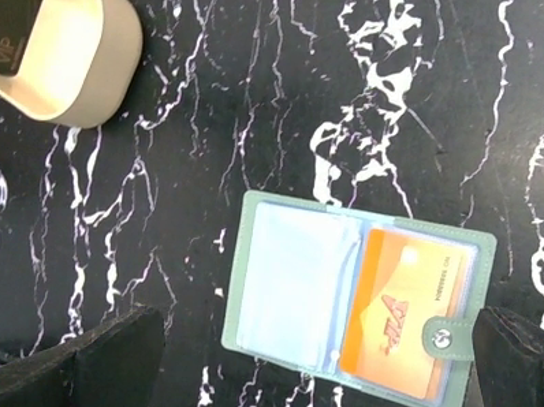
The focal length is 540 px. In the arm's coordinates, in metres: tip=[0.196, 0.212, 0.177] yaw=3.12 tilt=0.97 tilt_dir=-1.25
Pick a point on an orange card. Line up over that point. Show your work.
Orange card: pixel (408, 313)
Where the gripper would land: (451, 290)
Offset right in the picture ≈ -0.025 m
Offset up in the picture ≈ -0.013 m
Picture right, in the arm's axes = (cos(yaw), sin(yaw)) = (cos(3.12), sin(3.12)) = (-1.000, 0.022)
Picture up, in the arm's axes = (-sin(yaw), cos(yaw)) = (-0.022, -1.000)
Move = offset right · picture right + offset up · picture up = -0.025 · (-1.000, 0.022) + (-0.013) · (-0.022, -1.000) = (0.025, 0.012) m
Goal = tip + move = (0.196, 0.212) + (0.025, 0.012) = (0.221, 0.224) m
Length of the move = √(0.025² + 0.012²) = 0.028 m
Lined up already (within 0.02 m)? 0.028 ≥ 0.02, so no
